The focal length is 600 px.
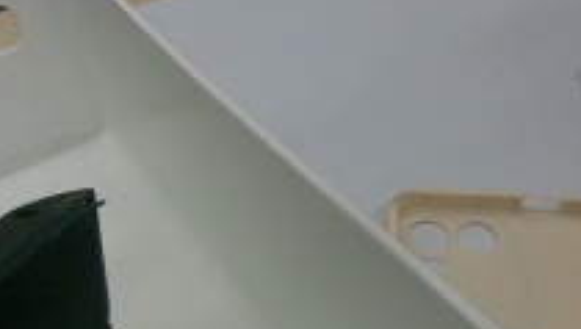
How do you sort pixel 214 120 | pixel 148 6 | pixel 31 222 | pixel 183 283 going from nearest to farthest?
pixel 31 222, pixel 214 120, pixel 183 283, pixel 148 6

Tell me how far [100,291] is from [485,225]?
0.664 feet

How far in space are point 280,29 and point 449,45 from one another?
110 mm

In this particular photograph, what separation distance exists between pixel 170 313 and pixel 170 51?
0.325 ft

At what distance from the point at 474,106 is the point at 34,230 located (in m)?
0.28

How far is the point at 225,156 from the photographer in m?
0.19

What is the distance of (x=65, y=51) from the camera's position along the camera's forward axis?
0.939 ft

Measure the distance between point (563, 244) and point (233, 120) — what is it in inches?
6.25

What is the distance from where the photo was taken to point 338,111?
1.067 feet

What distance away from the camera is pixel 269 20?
0.41 metres

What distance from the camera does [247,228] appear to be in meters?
0.20

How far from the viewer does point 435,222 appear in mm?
261

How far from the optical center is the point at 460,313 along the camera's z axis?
11.8 cm

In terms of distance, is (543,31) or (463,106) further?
(543,31)

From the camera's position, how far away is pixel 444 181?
282mm

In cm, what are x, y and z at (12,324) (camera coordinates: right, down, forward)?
(-3.2, 1.8, 7.1)

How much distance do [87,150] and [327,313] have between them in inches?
6.99

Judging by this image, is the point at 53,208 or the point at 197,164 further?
the point at 197,164

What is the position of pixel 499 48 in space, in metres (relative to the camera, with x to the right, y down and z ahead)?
(0.133, -0.074, 0.373)

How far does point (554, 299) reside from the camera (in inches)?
8.93

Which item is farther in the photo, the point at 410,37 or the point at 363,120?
the point at 410,37

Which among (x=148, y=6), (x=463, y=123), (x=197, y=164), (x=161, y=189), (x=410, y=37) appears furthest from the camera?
(x=148, y=6)

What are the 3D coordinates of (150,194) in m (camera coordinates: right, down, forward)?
(-0.063, 0.014, 0.278)
